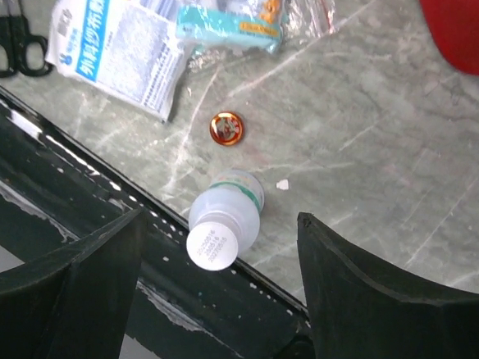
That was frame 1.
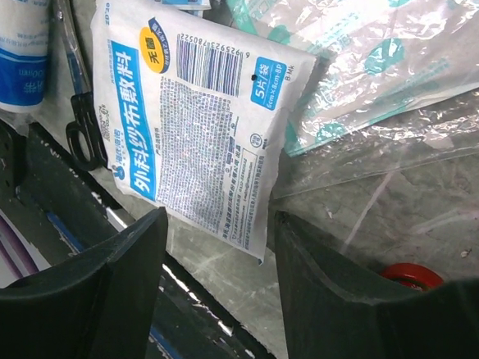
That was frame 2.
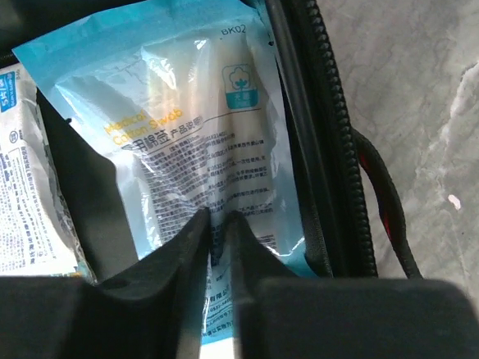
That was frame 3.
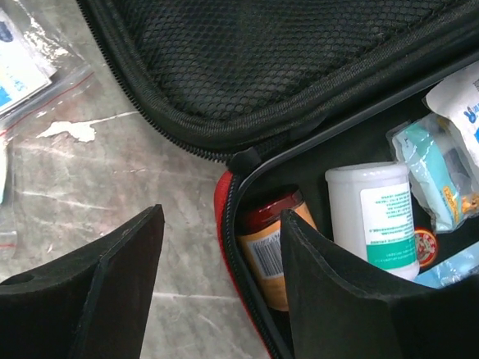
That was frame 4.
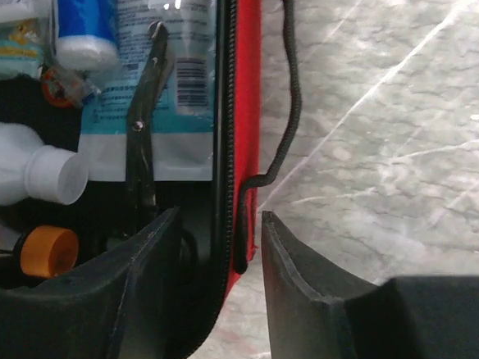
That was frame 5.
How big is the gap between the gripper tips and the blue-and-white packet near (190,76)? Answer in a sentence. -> The blue-and-white packet near (190,76) is 79 millimetres away.
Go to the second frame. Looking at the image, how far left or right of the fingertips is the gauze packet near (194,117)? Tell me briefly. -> Roughly 9 millimetres to the left.
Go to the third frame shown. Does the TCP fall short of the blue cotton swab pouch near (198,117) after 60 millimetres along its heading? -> no
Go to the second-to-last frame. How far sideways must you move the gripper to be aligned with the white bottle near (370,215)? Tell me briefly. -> Best guess: 79 millimetres to the right.
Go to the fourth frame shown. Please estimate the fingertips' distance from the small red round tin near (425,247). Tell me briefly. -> 153 millimetres away.
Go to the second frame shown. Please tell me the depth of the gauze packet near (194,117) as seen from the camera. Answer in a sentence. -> That's 141 millimetres.
